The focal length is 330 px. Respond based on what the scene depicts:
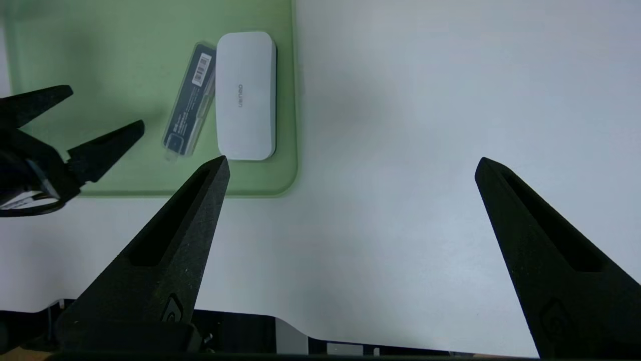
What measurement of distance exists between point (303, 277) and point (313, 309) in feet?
0.126

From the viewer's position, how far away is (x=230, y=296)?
0.391 metres

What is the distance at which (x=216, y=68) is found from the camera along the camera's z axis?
338 mm

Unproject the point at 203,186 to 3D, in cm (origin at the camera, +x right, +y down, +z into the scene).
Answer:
(-3.8, 0.1, 10.1)

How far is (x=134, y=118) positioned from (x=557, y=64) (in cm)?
46.1

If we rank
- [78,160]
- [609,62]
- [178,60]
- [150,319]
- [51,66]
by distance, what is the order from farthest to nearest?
1. [51,66]
2. [178,60]
3. [609,62]
4. [78,160]
5. [150,319]

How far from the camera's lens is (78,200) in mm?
424

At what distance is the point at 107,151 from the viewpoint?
0.273 meters

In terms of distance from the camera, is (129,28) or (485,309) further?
(129,28)

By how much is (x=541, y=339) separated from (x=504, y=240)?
2.9cm

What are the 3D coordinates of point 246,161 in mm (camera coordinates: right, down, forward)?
(-88, -24, 370)

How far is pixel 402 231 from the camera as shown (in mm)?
343

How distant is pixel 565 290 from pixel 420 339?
1.039ft

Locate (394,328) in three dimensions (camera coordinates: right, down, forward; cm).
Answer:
(7.8, 15.9, 35.3)

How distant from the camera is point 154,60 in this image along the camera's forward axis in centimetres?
38.2

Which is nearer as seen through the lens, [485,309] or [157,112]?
[485,309]

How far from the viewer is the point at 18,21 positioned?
415mm

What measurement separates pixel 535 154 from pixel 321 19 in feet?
0.831

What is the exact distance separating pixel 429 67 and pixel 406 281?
222 mm

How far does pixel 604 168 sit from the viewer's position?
0.300 metres

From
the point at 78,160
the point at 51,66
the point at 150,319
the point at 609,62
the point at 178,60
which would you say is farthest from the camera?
the point at 51,66

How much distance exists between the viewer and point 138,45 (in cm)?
38.4

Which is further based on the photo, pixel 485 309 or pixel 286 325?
pixel 286 325
